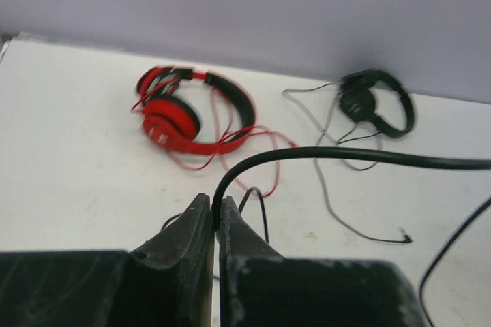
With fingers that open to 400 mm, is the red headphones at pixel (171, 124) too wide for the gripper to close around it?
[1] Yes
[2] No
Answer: 2
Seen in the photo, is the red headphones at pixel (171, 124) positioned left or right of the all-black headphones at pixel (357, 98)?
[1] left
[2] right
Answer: 1
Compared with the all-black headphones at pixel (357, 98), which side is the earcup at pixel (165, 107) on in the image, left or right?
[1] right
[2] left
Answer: 2
